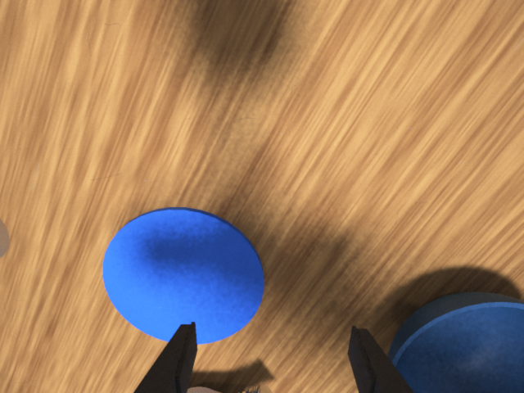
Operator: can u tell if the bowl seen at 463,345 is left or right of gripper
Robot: I'd say right.
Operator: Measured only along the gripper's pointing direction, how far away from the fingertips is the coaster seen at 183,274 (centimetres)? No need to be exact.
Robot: About 6 centimetres.
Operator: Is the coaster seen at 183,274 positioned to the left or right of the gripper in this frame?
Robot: Easy: left.
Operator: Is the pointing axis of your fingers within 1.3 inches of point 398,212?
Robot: no
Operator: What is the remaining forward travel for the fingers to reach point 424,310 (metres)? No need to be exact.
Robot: 0.04 metres ahead.
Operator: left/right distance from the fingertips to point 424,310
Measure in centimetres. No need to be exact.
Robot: 9 centimetres right, more or less.
